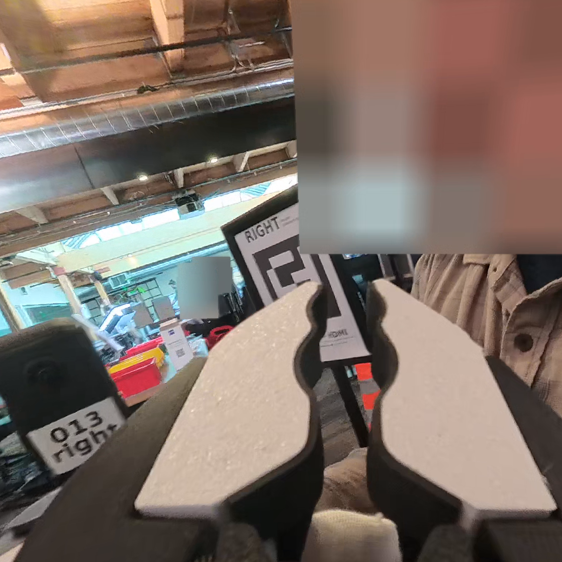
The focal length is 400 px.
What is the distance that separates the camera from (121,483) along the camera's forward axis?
0.069m

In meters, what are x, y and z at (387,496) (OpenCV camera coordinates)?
(0.019, 0.039, 0.066)

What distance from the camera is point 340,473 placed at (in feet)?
1.196

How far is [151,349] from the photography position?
2698 millimetres

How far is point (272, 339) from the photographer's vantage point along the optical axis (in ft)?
0.327

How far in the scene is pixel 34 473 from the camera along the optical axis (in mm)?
3971

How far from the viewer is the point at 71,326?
228mm

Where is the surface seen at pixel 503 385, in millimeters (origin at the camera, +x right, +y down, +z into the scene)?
(48, 23, 77)

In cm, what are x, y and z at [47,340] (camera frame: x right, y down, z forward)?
(-11.2, 3.3, 22.2)

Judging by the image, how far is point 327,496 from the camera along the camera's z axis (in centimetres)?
33.0

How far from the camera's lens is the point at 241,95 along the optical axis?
13.612 feet

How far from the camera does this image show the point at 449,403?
7.4cm
